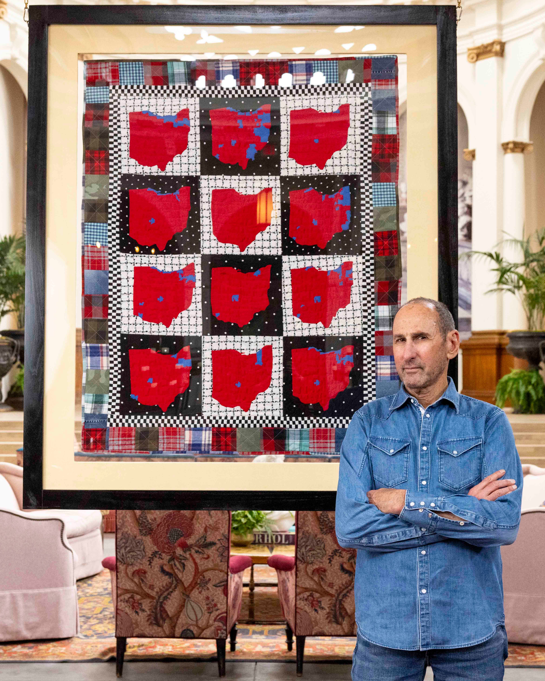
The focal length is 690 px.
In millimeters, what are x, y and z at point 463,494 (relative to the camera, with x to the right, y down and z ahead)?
(463, 372, 1669)

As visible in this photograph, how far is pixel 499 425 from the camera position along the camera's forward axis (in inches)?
66.2

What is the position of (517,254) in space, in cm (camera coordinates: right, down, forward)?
(341, -120, 960)

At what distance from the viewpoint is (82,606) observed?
447 centimetres

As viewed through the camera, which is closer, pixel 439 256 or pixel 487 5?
pixel 439 256

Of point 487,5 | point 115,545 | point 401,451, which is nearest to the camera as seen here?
point 401,451

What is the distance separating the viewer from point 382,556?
166cm

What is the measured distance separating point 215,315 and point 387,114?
0.88 meters

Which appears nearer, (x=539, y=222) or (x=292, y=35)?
(x=292, y=35)

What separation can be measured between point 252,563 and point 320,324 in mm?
2218

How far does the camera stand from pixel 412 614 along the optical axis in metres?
1.61

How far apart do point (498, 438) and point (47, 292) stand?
1.47 metres

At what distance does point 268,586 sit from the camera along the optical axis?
4797mm

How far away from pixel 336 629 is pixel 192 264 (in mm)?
2034

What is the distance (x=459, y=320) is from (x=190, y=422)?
9.63 m

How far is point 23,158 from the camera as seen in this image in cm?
1025

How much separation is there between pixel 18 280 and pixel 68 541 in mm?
4594

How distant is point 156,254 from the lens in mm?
2311

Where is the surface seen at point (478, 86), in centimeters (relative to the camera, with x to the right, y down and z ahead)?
(292, -361, 980)

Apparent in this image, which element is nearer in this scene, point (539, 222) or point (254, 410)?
point (254, 410)

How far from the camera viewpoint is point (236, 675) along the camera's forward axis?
334 cm

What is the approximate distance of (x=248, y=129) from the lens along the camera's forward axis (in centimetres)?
231

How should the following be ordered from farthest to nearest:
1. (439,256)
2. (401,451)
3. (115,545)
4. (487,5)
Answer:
(487,5) > (115,545) > (439,256) > (401,451)
